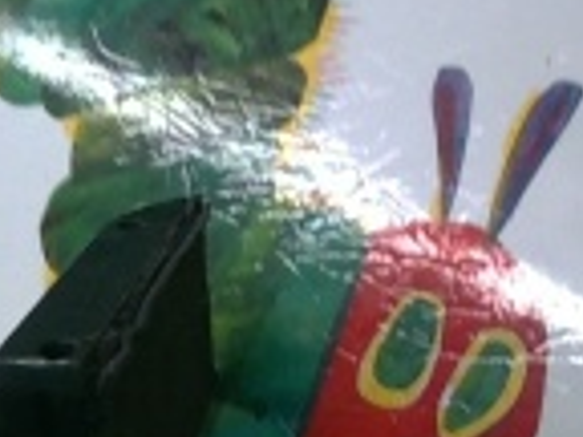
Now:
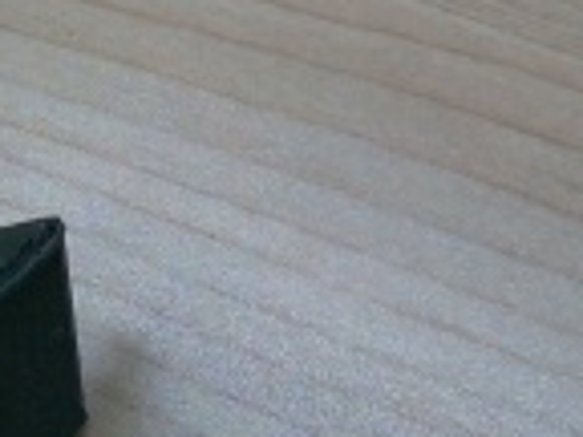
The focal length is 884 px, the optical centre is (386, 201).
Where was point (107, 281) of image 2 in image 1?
out of view
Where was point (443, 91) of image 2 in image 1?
out of view
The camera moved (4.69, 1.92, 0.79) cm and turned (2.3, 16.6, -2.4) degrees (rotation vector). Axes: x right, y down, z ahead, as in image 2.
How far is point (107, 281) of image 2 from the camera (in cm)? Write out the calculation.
In image 1: out of view, so can't triangulate
Depth by eye ≈ 10.6 cm
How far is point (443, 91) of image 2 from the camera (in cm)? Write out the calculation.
In image 1: out of view, so can't triangulate
Depth by eye ≈ 11.8 cm
